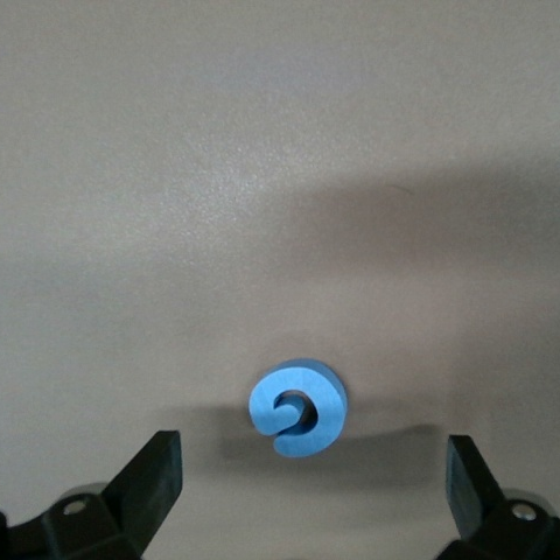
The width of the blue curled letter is 33 mm.
